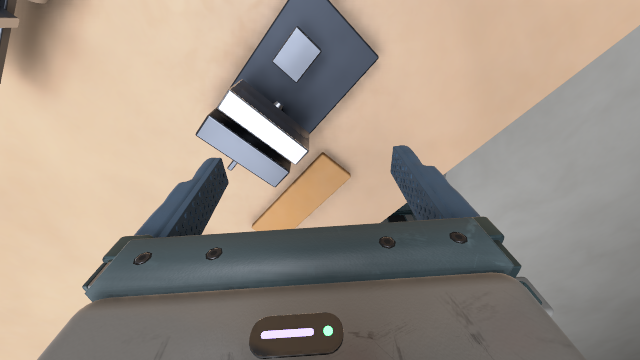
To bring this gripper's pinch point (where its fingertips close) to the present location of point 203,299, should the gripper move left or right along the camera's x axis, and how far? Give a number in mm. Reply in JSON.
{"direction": "left", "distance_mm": 20}

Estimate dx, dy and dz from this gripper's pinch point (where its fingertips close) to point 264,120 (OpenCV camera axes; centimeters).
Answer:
(-5.5, -5.7, 11.2)

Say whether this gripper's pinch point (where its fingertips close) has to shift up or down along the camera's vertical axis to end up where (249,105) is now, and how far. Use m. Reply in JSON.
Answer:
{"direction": "up", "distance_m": 0.071}

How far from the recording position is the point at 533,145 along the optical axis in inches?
51.07

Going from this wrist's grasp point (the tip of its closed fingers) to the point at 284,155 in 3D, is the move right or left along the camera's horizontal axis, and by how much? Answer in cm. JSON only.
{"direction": "left", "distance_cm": 3.6}

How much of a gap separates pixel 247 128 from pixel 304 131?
0.083 metres

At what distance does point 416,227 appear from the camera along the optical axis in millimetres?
75

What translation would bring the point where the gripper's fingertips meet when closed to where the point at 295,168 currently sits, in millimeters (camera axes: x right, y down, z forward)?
(-36, -10, 274)

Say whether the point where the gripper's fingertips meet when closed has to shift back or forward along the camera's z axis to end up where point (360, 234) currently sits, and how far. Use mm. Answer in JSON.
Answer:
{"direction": "back", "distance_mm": 89}

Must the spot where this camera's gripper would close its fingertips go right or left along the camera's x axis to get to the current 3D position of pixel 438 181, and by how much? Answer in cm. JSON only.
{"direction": "right", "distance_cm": 6.6}

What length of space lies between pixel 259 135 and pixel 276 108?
0.181 ft

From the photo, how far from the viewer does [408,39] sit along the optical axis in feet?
1.095

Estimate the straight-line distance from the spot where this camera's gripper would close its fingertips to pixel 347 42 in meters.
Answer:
0.229

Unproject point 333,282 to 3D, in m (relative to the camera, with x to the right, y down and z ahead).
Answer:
(0.003, 0.026, 0.063)

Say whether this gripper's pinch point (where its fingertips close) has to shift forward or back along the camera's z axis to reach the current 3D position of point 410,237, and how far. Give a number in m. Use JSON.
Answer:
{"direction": "back", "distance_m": 0.091}

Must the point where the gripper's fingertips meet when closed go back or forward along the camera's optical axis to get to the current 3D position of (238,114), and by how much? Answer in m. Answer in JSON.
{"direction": "forward", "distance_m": 0.107}

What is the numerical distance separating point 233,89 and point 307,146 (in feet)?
0.340

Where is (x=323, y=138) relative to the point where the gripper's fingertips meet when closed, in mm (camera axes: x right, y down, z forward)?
(14, -59, 244)

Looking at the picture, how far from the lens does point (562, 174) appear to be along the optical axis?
1402 millimetres

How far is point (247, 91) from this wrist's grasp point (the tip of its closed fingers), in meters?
0.174
